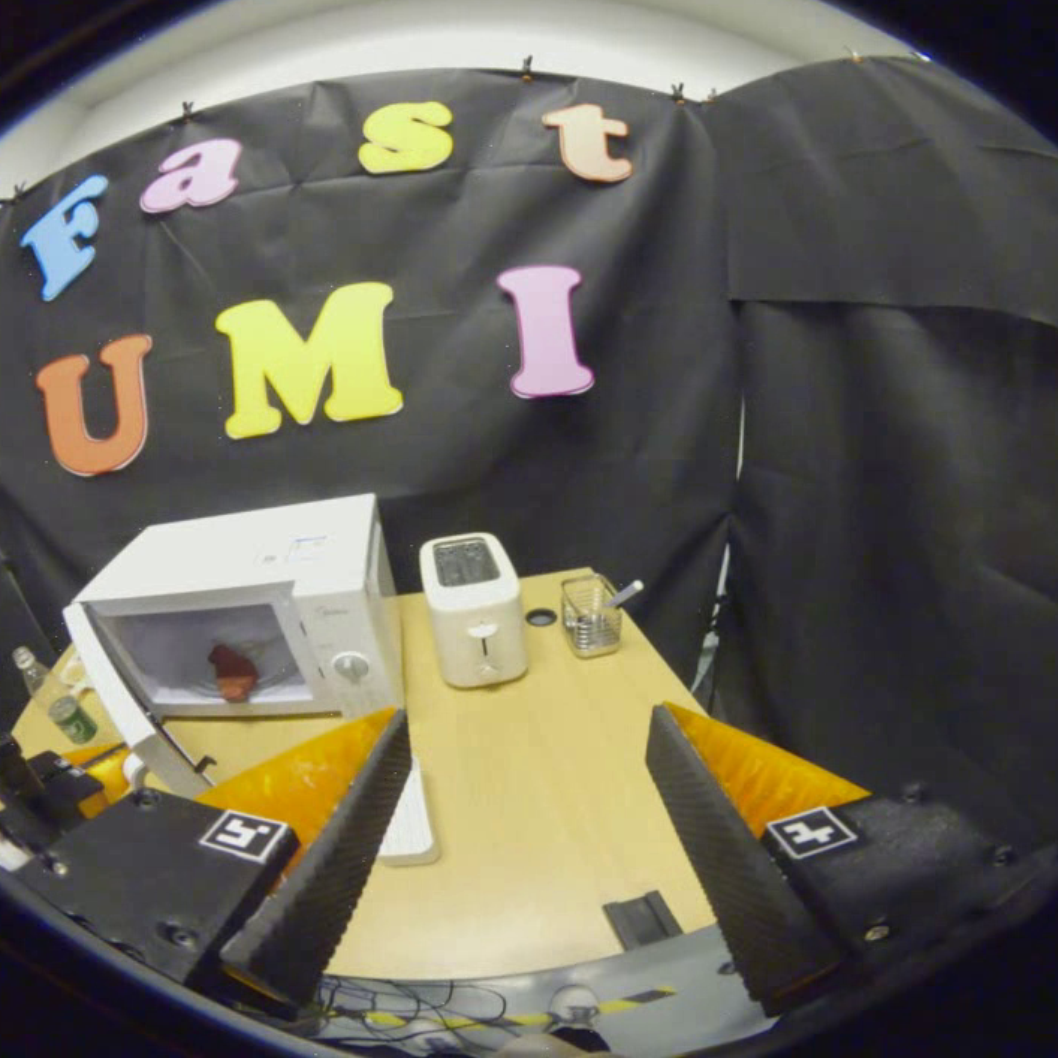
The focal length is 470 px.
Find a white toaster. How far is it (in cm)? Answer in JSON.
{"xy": [467, 569], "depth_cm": 70.1}
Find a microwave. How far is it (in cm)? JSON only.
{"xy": [235, 618], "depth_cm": 61.2}
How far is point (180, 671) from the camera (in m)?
0.576
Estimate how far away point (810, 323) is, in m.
0.696
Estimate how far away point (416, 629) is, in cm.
81.8
